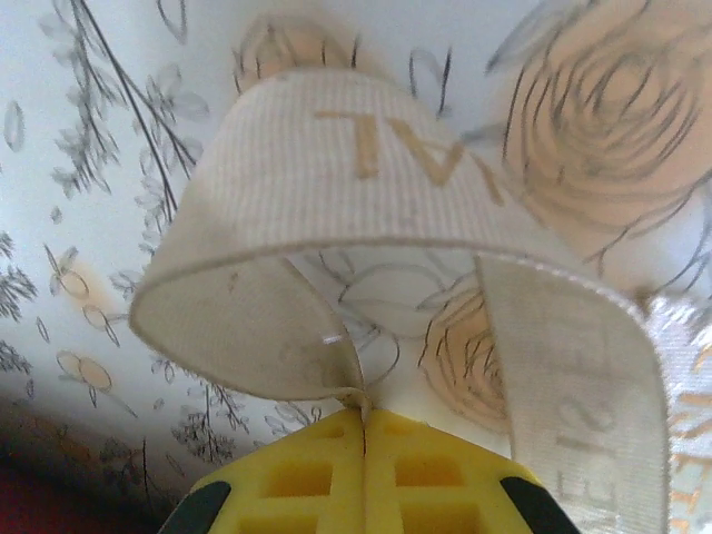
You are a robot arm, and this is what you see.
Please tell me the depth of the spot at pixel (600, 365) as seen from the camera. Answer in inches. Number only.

2.7

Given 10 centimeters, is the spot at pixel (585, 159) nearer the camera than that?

Yes

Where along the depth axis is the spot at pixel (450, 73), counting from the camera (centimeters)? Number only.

5.2

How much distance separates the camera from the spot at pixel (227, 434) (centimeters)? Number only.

11.0

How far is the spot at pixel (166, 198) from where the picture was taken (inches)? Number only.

2.9

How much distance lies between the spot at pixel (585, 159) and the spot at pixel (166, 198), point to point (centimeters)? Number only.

6.4

